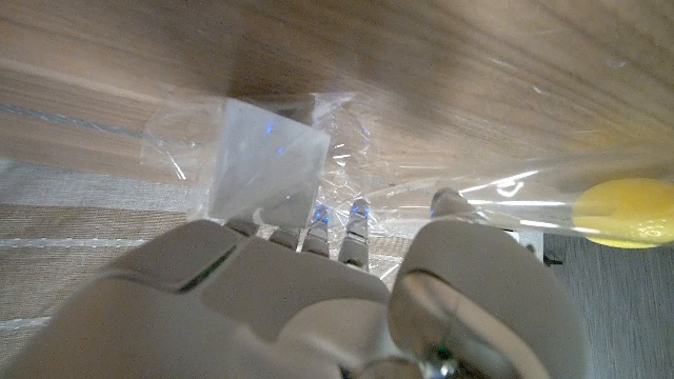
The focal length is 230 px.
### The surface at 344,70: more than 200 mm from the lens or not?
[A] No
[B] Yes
A

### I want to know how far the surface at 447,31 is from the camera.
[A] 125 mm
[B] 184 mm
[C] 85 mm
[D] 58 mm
C

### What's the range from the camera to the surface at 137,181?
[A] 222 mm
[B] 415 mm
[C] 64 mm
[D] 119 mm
B

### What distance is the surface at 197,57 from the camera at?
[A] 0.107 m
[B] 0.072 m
A

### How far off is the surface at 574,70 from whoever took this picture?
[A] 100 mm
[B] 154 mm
A

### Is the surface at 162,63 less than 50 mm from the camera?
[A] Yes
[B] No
B

